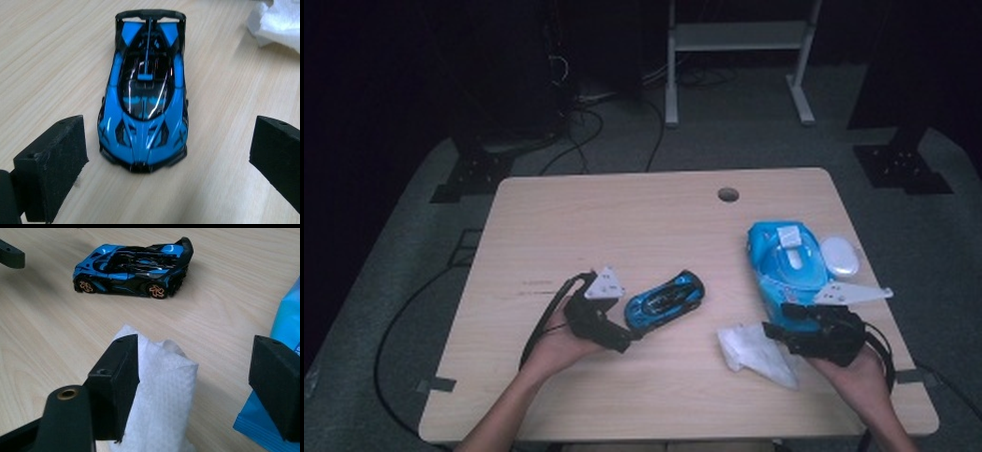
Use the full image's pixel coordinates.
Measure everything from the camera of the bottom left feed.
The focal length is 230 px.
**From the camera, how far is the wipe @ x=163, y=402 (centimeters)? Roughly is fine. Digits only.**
13

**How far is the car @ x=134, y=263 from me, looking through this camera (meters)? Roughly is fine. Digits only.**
0.25

